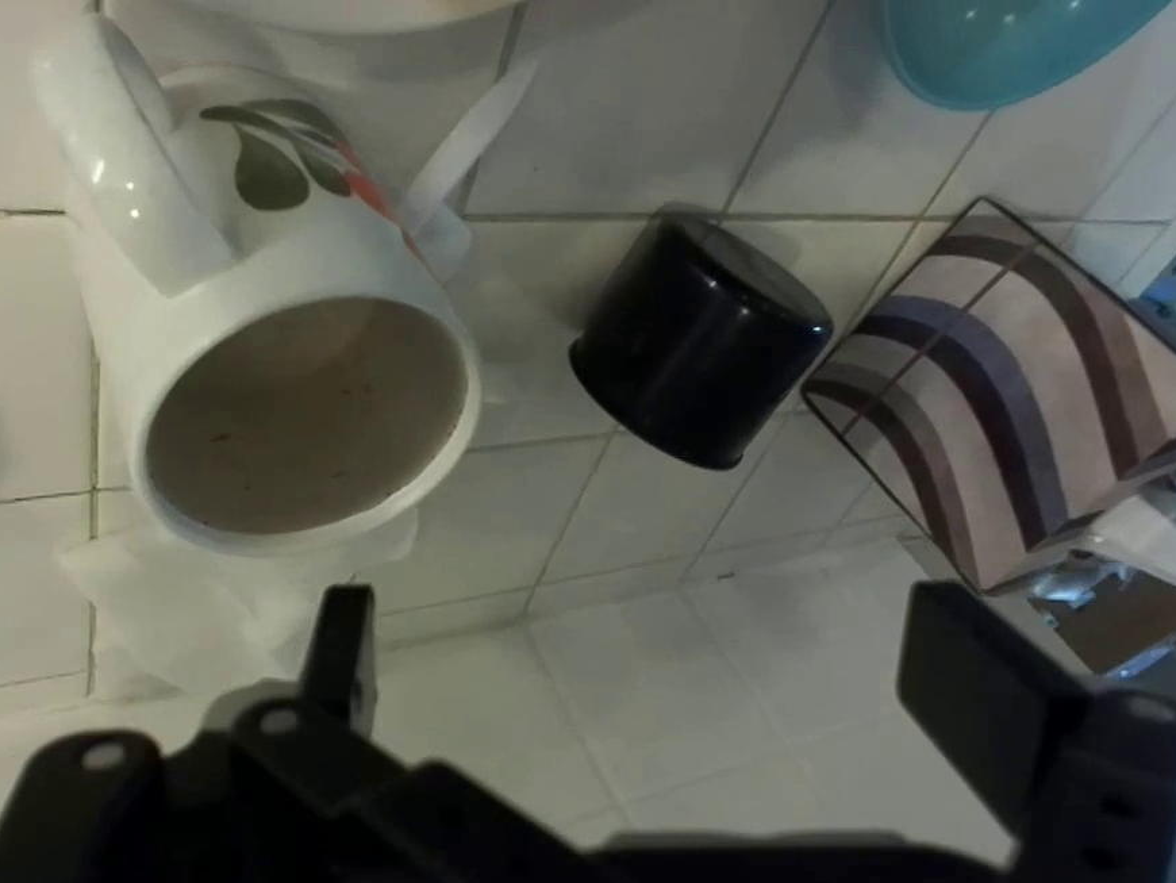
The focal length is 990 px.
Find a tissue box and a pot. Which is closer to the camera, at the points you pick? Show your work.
Tissue box: at (990, 364), depth: about 41.2 cm
Pot: at (699, 345), depth: about 32.2 cm
Comparison: 32.2 < 41.2
Closer: pot
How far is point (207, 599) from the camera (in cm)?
39.2
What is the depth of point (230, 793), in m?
0.112
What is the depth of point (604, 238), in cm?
35.6
